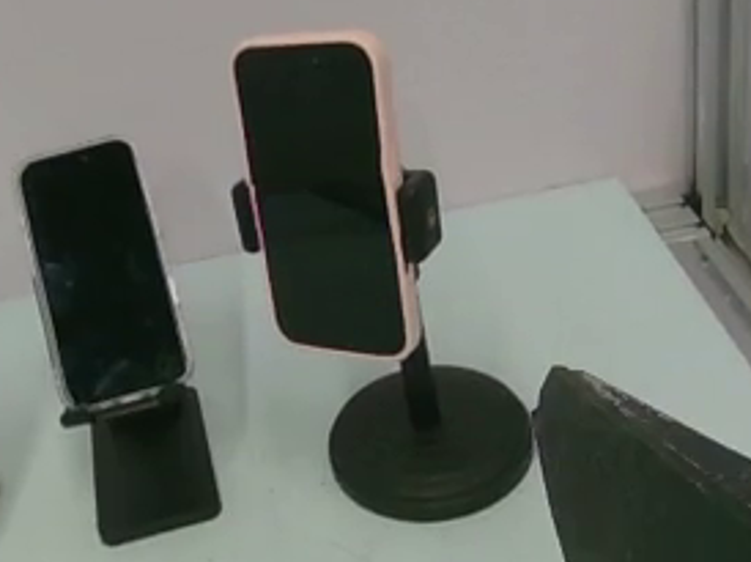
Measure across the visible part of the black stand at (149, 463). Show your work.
Physical span ≈ 6.9 cm
Endpoints: (95, 477), (209, 448)
Span in the image = √((209 − 95)² + (477 − 448)²) = 118 px
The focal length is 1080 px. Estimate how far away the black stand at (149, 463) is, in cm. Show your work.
Distance from the camera = focal length × physical span ÷ span in the image = 1080 × 6.9 ÷ 118 = 63.2 cm
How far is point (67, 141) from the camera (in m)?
0.767
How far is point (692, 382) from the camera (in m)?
0.599
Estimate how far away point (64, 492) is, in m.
0.634
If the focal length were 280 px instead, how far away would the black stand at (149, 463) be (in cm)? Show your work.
Distance from the camera = focal length × physical span ÷ span in the image = 280 × 6.9 ÷ 118 = 16.4 cm
